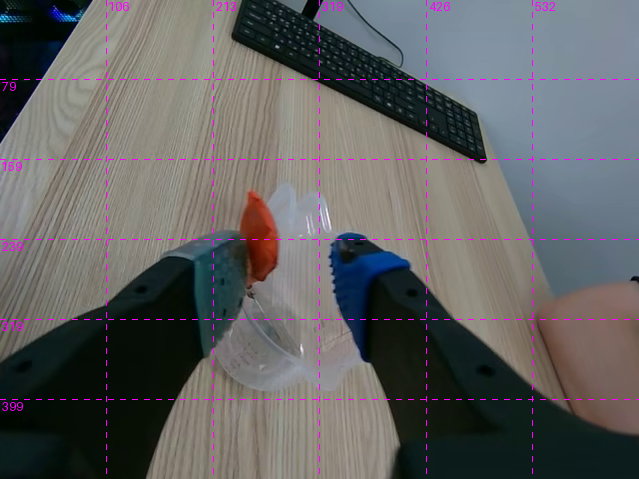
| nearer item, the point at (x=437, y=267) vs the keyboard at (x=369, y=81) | The point at (x=437, y=267). |
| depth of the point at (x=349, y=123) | 0.490 metres. |
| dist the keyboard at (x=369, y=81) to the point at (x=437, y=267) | 0.290 metres. |
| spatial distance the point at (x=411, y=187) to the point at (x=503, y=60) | 0.356 metres. |
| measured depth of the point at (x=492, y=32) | 0.649 metres. |
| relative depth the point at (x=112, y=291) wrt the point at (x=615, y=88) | -0.339 metres. |
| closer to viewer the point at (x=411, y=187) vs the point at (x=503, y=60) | The point at (x=411, y=187). |
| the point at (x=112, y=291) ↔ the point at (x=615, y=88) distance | 0.717 metres. |
